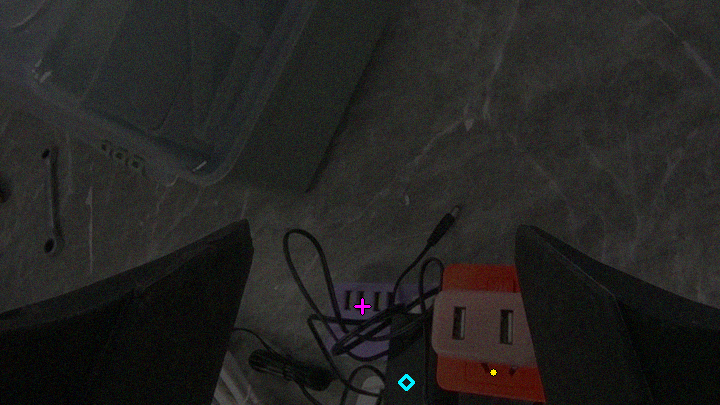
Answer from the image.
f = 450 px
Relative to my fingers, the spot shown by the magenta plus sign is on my left.
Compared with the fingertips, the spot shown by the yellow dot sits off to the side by 0.047 m right.
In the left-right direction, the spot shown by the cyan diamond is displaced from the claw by 0.009 m right.
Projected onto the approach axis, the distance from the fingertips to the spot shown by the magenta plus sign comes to 0.048 m.
